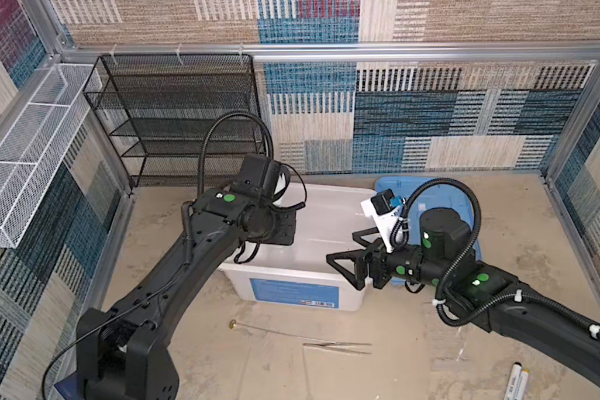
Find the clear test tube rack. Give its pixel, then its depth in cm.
(448, 352), 89.4 cm
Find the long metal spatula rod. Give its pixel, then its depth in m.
(233, 324), 0.948 m
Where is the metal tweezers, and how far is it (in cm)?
(328, 344), 91.9 cm
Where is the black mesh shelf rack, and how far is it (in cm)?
(180, 120), 112.3 cm
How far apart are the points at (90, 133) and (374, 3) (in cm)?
73.7
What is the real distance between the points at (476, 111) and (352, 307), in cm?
60.3
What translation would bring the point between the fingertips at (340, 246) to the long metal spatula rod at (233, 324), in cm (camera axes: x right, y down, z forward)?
-22.2, 17.7, 17.4
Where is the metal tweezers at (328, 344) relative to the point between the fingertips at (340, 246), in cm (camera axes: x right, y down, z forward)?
-1.8, 21.2, 14.6
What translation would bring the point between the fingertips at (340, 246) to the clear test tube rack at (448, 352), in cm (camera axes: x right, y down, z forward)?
22.3, 22.2, 12.1
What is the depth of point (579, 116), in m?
1.114
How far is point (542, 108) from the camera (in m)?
1.137
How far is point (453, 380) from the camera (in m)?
0.875
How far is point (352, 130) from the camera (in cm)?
117.7
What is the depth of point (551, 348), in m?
0.533
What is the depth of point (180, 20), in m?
0.922
